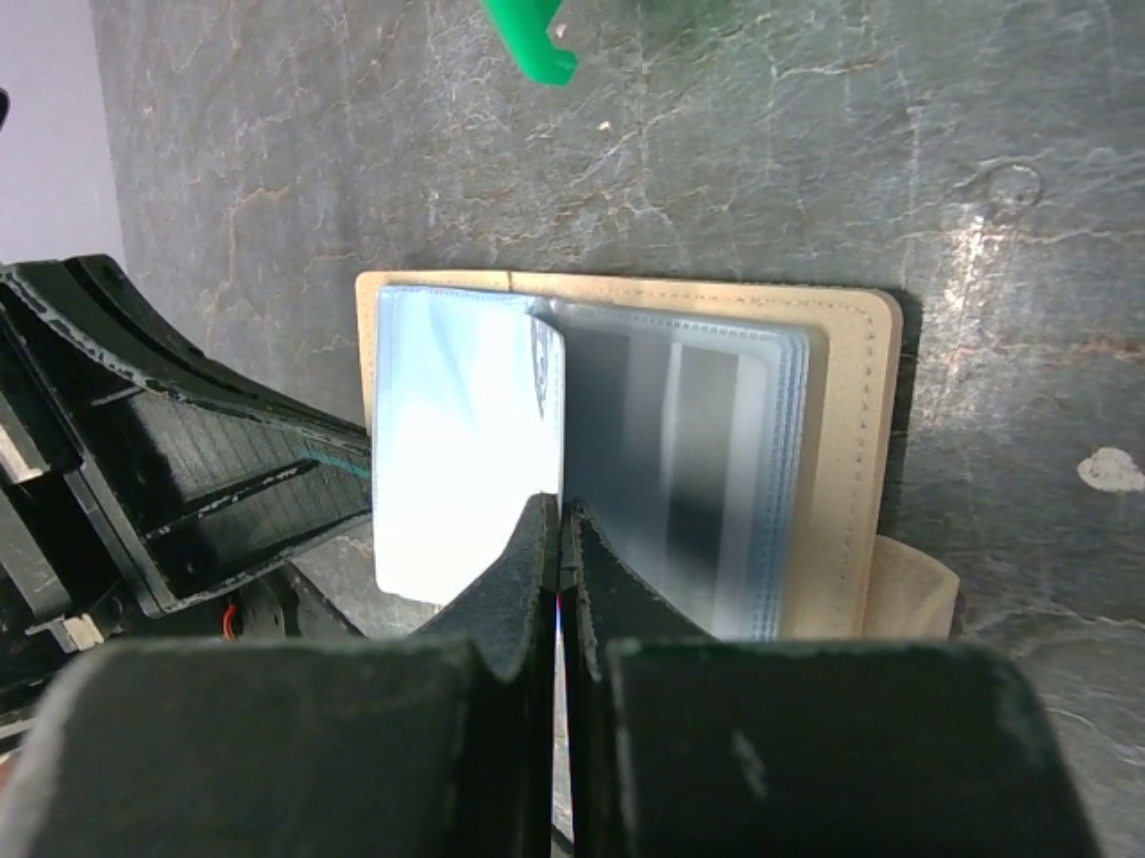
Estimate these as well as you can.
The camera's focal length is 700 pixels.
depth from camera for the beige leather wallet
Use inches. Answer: About 4.8 inches.
